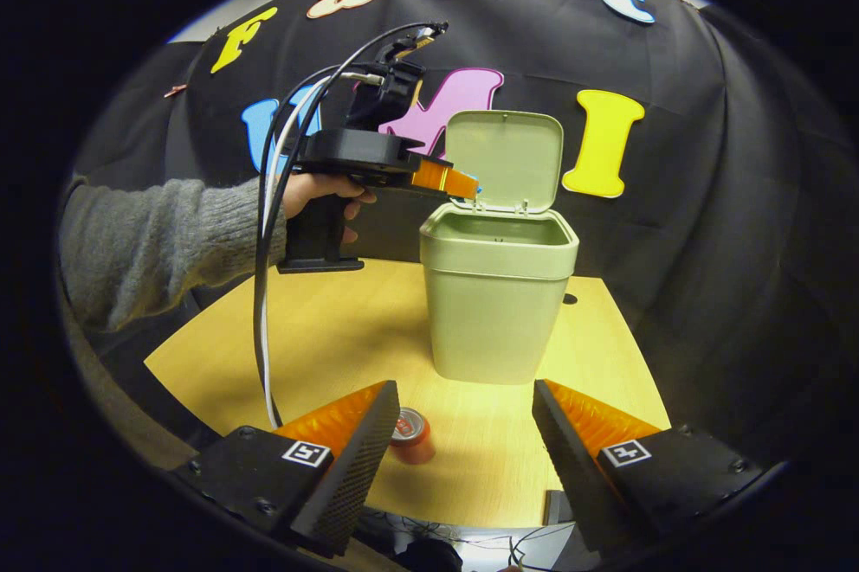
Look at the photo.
The true width of the tall sage-green plastic garbage bin is 18.5 cm.
Of the two, the pop can and the lid @ (501, 142), the farther is the lid.
The depth of the tall sage-green plastic garbage bin is 31.0 cm.
